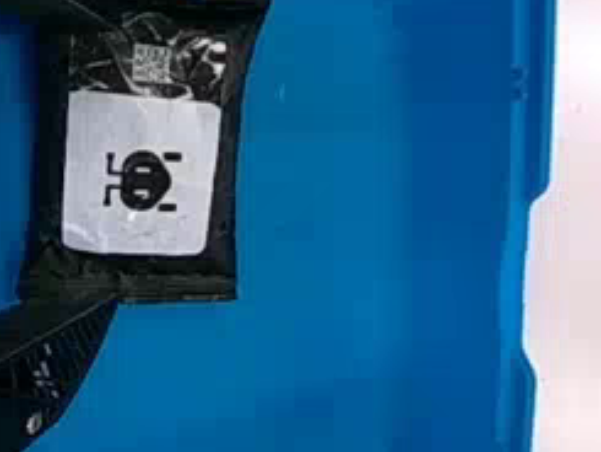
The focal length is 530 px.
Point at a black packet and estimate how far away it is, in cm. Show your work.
Pixel: (133, 227)
Opposite edges: (39, 128), (236, 152)
Span in the image = √((236 - 39)² + (152 - 128)²) = 198 px
Actual span ≈ 7.4 cm
Depth = focal length × actual span / span in the image = 530 × 7.4 / 198 = 19.8 cm
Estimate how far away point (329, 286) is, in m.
0.28
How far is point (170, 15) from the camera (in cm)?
19.8
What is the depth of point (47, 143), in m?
0.20
